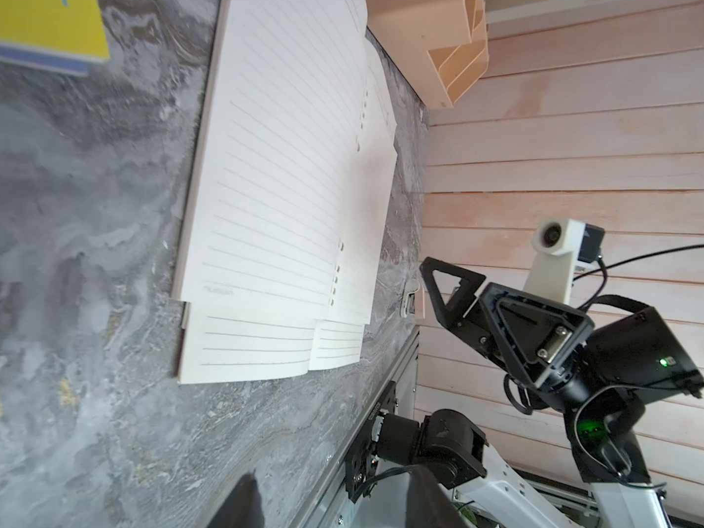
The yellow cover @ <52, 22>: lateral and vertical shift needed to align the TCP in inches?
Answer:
left 3.3 in; up 4.4 in
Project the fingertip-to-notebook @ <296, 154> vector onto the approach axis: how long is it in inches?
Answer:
7.4 in
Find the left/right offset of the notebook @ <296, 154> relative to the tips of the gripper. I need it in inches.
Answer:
left 1.1 in
